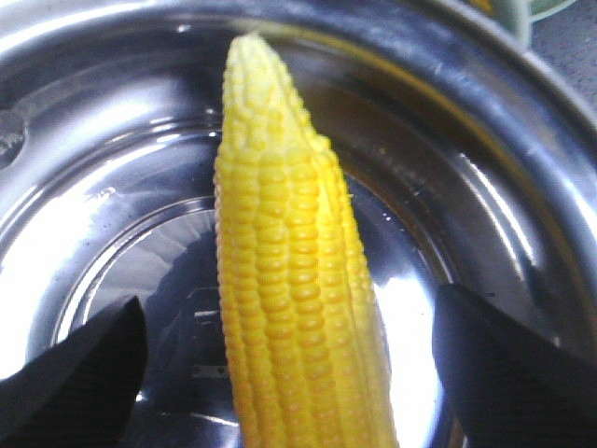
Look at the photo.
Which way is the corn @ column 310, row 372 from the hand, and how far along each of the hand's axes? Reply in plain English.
The fingertips need to go 0.5 centimeters right, 0.4 centimeters down and 1.6 centimeters back.
